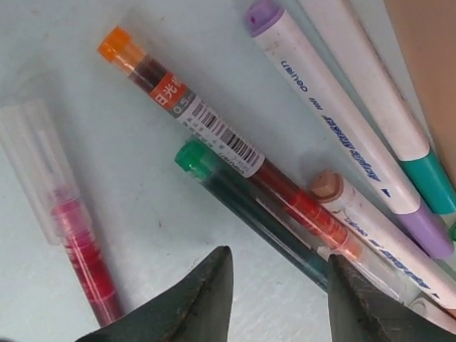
If someone who confuses left with right were asked to point at the object on the left here, which would they point at, the purple pen @ (275,31) or the orange cap @ (118,50)? Answer: the purple pen
If the image is rotated 180 degrees, which side of the orange cap @ (118,50) does the purple pen @ (275,31) end up on: left or right? Answer: left
If a gradient fades the image to black at its top edge, which of the pink pen @ (23,124) or the purple pen @ (275,31) would be dimmed more? Answer: the purple pen
Would shoving the pink pen @ (23,124) rightward bring it closer to the middle of the picture? Answer: yes
